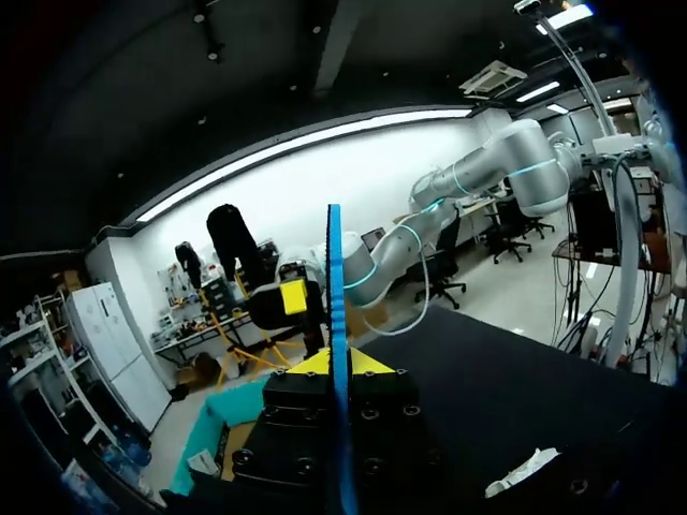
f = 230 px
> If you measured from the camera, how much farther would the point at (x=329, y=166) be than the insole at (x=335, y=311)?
3.00 metres
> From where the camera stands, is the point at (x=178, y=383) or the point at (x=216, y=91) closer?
the point at (x=216, y=91)
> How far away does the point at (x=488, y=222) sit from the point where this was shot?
3.79 metres
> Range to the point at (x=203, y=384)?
2.40 metres
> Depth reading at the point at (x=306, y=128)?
2.63 metres
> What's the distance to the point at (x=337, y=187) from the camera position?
3.13 metres
